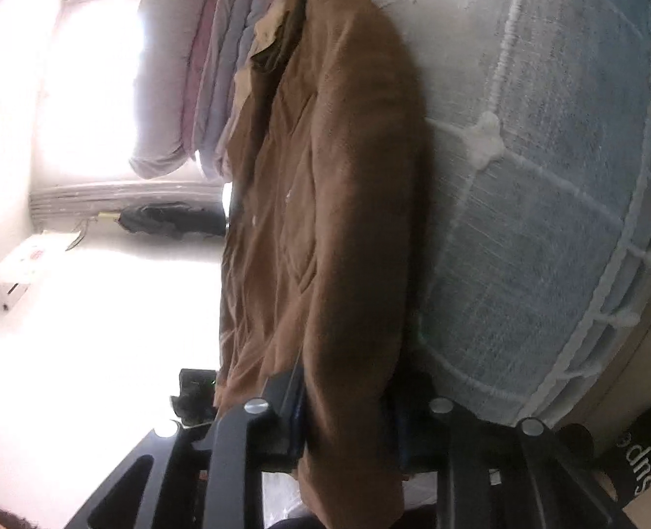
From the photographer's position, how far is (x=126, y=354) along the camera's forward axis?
53.98 inches

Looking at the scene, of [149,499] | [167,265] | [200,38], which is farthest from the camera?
[167,265]

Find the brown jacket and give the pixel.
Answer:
(329, 243)

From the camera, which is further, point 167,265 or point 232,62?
point 167,265

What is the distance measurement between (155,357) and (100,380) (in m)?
0.371

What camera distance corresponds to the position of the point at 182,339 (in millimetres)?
1606

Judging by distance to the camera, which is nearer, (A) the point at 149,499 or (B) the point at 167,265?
(A) the point at 149,499

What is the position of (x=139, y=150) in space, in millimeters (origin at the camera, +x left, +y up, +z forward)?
(589, 362, 765)

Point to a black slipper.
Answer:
(646, 453)

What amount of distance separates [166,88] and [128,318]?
1.504 metres

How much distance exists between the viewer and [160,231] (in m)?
2.355

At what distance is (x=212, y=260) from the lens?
235.2cm

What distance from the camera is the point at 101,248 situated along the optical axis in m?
2.119

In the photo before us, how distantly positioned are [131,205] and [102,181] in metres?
0.409

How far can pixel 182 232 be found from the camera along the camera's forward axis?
240.4cm

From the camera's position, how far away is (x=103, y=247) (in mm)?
2134

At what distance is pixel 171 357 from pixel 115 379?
1.193ft

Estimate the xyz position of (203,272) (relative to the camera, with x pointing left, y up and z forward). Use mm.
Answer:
(947, -57, 2203)

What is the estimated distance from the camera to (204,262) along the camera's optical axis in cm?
230.1
